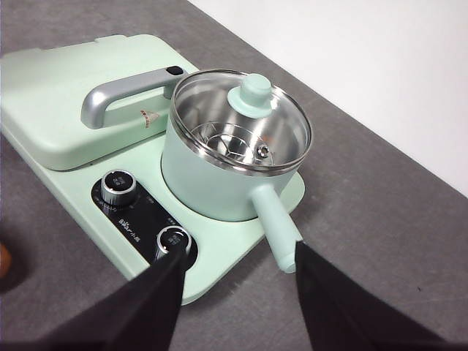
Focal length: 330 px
Work out where to send the fingers, relative to themselves, to reach the chrome handle at (114,91).
A) 13.1 centimeters left / 2.8 centimeters up / 24.9 centimeters forward
B) 13.1 centimeters right / 2.8 centimeters down / 24.9 centimeters forward
C) 13.1 centimeters right / 2.8 centimeters up / 24.9 centimeters forward
D) 13.1 centimeters left / 2.8 centimeters down / 24.9 centimeters forward
-> A
How much further along its pointing direction must the tool tip go to reach the level of the lid at (270,137)?
A) 14.2 centimeters
B) 27.9 centimeters
-> B
Align with the lid at (270,137): left or right?
A) left
B) right
-> B
